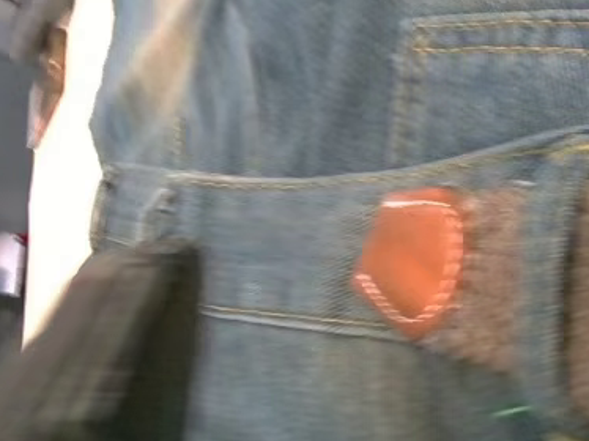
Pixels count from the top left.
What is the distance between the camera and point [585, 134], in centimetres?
10.7

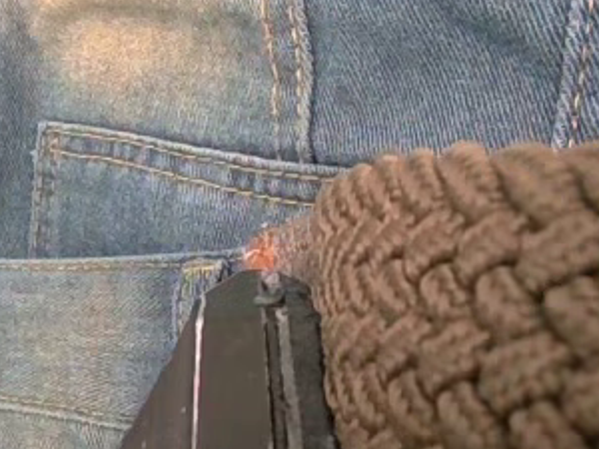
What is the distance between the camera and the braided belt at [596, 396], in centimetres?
5.4

